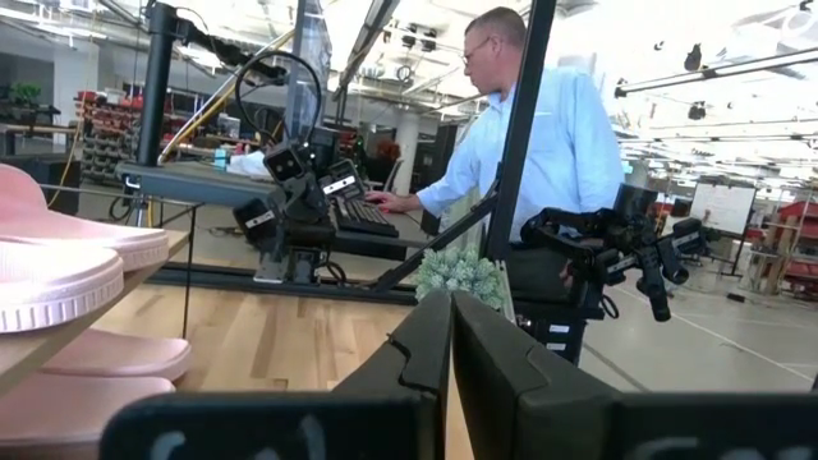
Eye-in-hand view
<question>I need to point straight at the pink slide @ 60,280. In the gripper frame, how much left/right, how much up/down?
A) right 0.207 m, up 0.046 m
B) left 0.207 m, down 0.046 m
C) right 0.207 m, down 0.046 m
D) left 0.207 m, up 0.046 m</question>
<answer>B</answer>
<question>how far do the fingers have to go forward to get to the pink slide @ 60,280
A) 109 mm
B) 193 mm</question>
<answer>A</answer>
